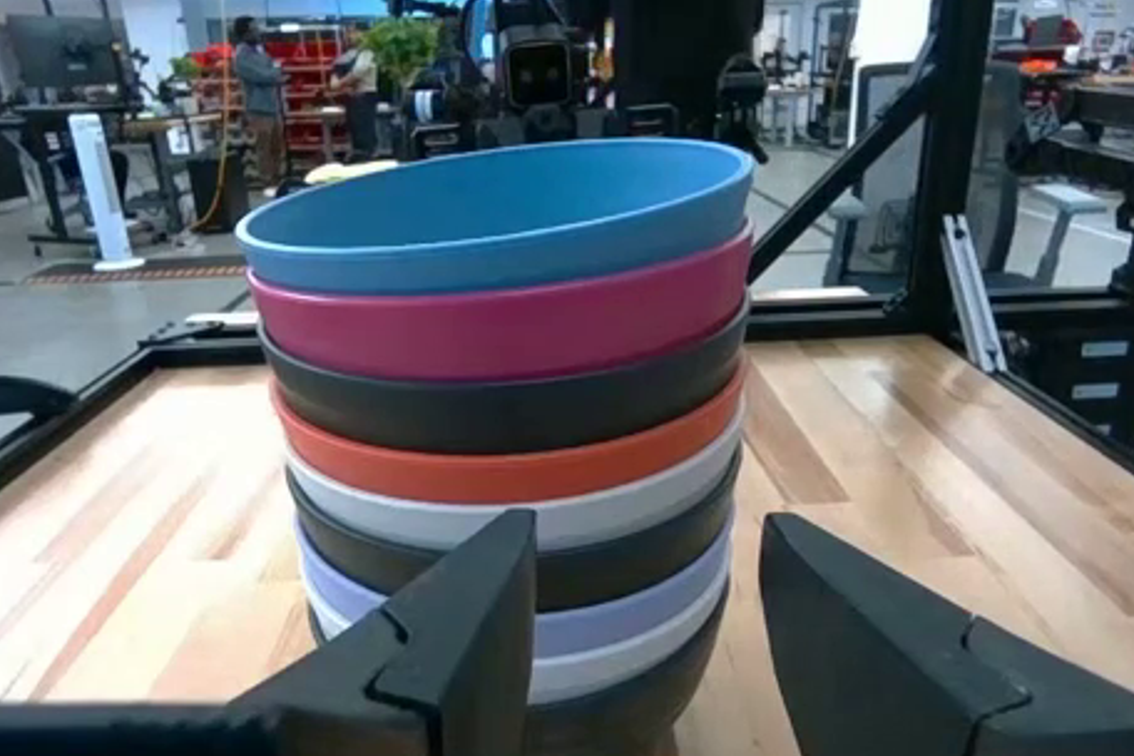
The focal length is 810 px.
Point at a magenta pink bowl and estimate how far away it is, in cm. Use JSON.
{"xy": [598, 322], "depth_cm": 18.2}
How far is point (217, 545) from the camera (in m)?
0.460
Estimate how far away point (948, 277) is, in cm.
73.7
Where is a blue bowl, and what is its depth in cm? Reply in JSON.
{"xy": [371, 230], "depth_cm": 28.5}
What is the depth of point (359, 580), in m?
0.212
